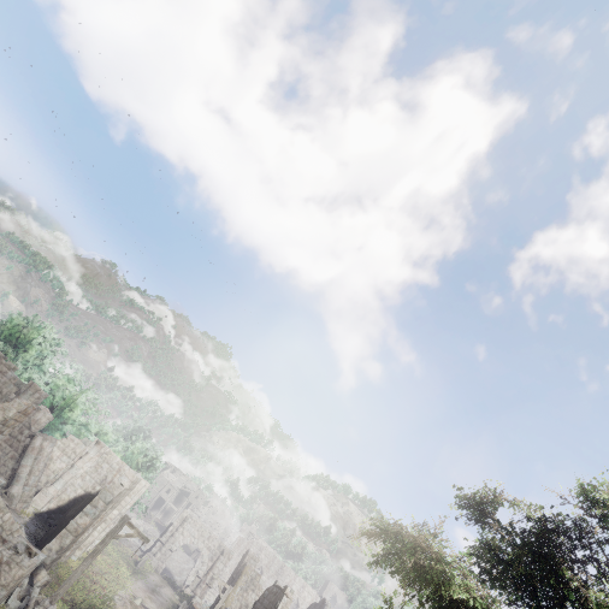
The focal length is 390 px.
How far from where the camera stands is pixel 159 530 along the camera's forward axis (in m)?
72.7

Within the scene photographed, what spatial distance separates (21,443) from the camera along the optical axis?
2691 cm

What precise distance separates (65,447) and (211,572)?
73.7 feet

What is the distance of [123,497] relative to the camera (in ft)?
84.9

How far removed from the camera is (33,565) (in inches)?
546

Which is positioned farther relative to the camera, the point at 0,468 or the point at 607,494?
the point at 0,468

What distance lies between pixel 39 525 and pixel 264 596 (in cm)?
1590

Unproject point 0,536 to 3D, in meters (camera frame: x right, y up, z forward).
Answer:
(-14.09, -10.79, 17.78)

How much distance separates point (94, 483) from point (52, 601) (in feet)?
62.0

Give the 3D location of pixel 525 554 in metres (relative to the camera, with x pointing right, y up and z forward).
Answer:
(5.95, -6.75, 10.14)

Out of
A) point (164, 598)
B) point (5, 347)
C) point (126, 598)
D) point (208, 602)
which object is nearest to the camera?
point (126, 598)

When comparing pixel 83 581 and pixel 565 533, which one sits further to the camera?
pixel 83 581

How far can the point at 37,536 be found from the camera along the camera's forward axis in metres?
23.9

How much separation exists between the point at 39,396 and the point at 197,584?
92.2 ft

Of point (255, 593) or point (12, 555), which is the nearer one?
point (12, 555)

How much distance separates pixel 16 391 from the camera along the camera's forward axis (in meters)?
28.0

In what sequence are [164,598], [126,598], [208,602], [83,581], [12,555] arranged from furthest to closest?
1. [208,602]
2. [164,598]
3. [126,598]
4. [83,581]
5. [12,555]

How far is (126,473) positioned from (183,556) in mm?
39860

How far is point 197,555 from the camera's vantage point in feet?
222

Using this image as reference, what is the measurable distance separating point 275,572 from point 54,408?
2133 inches

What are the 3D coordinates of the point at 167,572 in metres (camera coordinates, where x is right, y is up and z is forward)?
(-17.34, -34.14, 48.30)

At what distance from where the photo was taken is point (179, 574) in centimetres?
4994

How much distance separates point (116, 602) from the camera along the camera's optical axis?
77.6 ft
